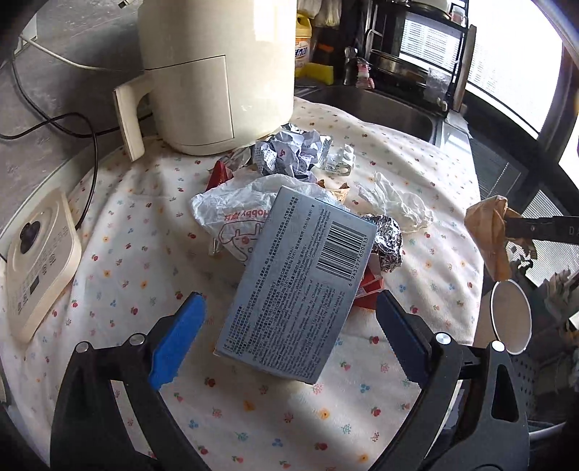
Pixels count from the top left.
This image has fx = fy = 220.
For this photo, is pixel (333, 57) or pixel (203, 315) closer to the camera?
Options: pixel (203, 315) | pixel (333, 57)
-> pixel (203, 315)
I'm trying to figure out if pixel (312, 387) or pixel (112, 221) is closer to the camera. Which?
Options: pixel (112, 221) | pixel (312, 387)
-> pixel (312, 387)
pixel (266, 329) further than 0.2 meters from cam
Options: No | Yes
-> No
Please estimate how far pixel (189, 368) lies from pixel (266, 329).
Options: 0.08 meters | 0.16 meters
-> 0.08 meters
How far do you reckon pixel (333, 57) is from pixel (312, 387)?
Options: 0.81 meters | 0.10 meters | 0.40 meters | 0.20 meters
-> 0.81 meters
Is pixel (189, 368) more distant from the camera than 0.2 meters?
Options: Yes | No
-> No
